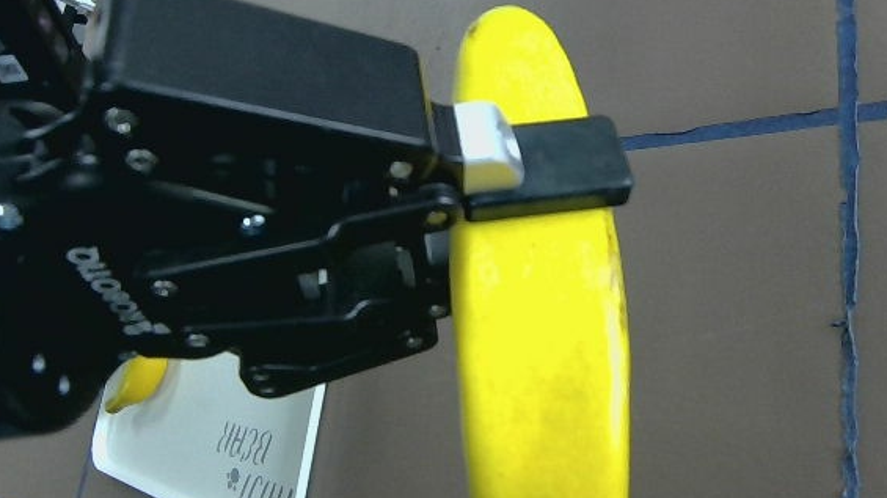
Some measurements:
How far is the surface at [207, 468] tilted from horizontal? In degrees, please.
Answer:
0 degrees
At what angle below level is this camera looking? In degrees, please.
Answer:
45 degrees
